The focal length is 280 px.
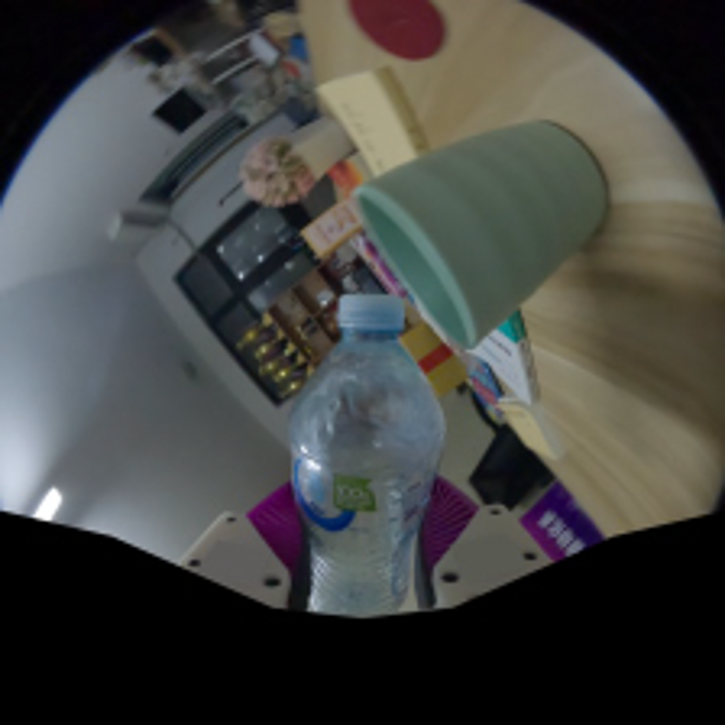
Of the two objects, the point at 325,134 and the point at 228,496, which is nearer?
the point at 325,134

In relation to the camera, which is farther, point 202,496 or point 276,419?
point 276,419

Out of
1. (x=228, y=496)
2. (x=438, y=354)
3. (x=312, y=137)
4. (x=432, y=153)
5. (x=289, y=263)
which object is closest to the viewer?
(x=432, y=153)

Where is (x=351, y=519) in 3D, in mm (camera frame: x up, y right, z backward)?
(-57, -5, -91)

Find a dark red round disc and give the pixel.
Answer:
(406, 27)

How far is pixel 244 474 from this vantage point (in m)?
2.835

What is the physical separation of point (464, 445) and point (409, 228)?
2418 millimetres

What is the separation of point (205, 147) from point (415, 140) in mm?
3654

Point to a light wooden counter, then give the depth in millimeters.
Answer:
(600, 406), 198 millimeters

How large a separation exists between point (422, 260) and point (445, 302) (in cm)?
2.5

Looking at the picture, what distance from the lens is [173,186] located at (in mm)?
2427

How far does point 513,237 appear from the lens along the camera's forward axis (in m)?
0.077

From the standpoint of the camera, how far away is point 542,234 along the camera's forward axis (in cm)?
7.9

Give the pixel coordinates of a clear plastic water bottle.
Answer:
(357, 454)

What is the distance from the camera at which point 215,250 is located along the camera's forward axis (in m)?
3.066

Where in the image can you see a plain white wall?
(114, 292)

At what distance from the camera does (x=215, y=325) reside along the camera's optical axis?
132.12 inches

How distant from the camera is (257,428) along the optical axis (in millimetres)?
3584

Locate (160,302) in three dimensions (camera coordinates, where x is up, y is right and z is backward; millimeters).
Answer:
(806, -2821, -3088)

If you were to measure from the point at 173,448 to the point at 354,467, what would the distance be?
9.448ft

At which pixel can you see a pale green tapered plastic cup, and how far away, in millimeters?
(487, 221), 74 millimeters

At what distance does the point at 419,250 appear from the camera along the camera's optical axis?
13.4 cm
